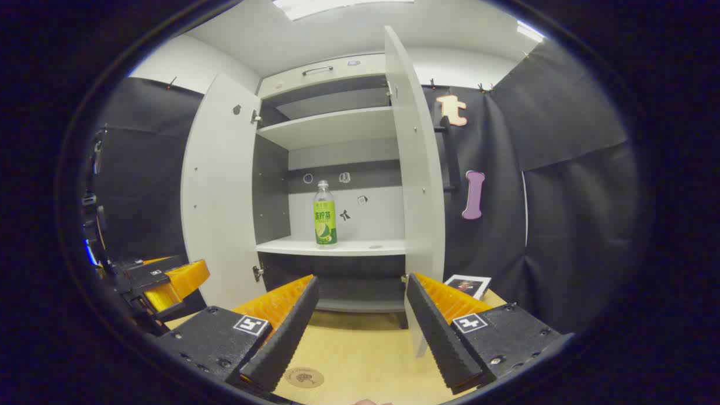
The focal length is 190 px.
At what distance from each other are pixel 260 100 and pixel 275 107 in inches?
4.00

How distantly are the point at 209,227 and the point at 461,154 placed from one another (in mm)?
1128

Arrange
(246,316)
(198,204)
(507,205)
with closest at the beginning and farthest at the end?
(246,316), (198,204), (507,205)

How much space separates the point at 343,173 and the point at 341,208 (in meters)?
0.160

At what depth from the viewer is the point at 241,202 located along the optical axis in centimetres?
48.2

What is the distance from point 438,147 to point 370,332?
100.9 centimetres

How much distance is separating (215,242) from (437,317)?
504 mm

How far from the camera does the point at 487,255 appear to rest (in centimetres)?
85.0

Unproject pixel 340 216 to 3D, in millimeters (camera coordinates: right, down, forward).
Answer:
(-81, 64, 756)

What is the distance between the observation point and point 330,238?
52.9 cm

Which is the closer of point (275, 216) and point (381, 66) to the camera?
point (381, 66)

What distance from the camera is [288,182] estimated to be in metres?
0.785

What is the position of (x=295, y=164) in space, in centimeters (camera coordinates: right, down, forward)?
(-28.9, -19.4, 78.3)

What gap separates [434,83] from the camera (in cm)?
98.7

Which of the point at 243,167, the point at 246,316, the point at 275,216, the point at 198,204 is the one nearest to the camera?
the point at 246,316

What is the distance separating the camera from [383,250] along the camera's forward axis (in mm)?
467

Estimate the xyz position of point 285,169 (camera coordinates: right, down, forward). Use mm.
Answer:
(-323, -163, 753)

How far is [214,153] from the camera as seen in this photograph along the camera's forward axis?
360 mm

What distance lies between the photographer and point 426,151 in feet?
0.662

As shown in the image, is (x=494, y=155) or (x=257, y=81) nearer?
(x=257, y=81)

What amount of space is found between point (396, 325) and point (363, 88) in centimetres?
95.1

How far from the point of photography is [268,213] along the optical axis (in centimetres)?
63.4

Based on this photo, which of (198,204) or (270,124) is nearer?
(198,204)
